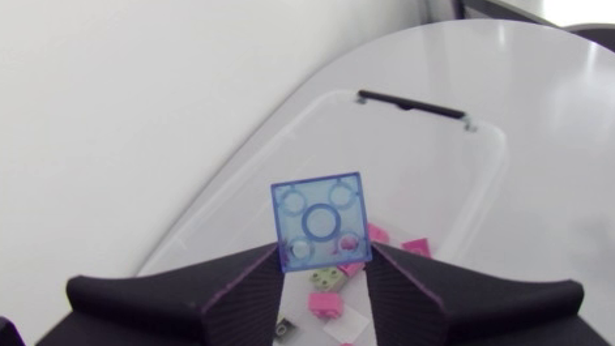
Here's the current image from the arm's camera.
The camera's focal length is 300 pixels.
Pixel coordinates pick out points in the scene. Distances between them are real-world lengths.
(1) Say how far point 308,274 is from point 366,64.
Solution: ~20.9 in
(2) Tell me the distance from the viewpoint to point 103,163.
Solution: ~16.0 in
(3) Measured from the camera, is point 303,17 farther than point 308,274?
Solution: Yes
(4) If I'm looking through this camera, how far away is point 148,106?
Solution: ~17.7 in
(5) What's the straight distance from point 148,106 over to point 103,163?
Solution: ~4.9 in
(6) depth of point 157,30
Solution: ~16.6 in
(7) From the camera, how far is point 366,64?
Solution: ~26.9 in
